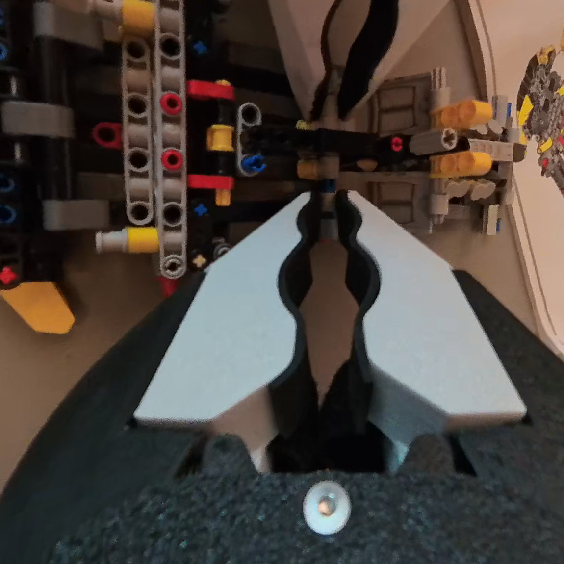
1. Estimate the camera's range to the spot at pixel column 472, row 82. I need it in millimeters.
Roughly 187 millimeters.
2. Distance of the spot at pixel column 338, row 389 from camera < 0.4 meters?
Yes.
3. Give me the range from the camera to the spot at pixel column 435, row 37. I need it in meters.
Roughly 0.173 meters.
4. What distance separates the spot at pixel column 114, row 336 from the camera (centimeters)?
Roughly 15.1 centimeters.
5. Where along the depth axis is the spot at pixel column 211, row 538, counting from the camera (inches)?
Roughly 2.1 inches.
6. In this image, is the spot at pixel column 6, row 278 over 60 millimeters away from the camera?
Yes.
